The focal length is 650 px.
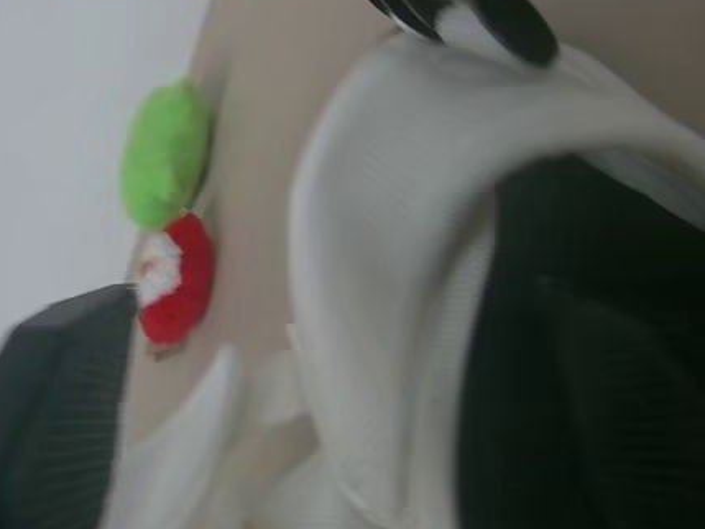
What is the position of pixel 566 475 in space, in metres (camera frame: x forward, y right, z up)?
(0.089, 0.028, -0.028)

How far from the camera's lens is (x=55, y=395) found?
0.07 metres

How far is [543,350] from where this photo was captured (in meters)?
0.10

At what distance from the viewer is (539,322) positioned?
0.325 ft

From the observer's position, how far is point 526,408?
96 mm

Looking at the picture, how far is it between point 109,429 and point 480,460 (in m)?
0.05

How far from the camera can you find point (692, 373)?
79 millimetres

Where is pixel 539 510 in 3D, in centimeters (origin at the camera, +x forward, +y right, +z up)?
(9.0, 2.5, -3.4)

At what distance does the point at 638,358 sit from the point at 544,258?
2.6 centimetres

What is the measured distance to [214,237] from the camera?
16.79 inches

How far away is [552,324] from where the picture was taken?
0.10 metres

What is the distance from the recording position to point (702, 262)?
99 mm

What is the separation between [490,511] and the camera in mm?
95

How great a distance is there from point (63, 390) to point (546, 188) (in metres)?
0.08

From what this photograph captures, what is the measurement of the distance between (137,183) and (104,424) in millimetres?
394

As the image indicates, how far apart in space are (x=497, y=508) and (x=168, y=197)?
1.231ft

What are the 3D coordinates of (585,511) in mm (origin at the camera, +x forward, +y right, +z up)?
(85, 30, -32)
